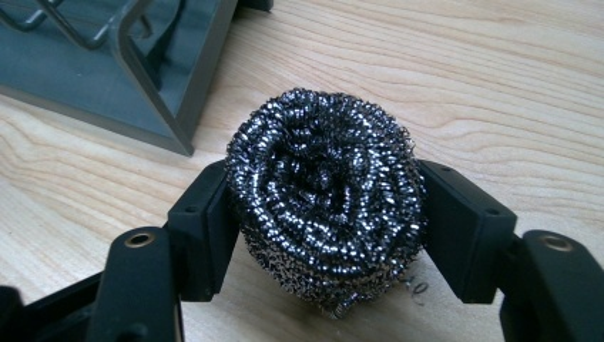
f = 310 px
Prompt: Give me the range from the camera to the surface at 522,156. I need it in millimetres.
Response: The camera is 123 mm from the surface at 522,156.

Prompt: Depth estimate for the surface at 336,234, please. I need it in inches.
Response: 2.6 in or so.

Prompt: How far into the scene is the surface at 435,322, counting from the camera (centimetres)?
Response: The camera is 10.1 cm from the surface at 435,322.

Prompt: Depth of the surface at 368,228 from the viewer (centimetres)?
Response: It's 6.7 cm away.

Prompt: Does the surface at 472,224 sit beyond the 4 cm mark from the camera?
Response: yes

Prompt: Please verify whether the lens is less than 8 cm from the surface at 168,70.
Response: no

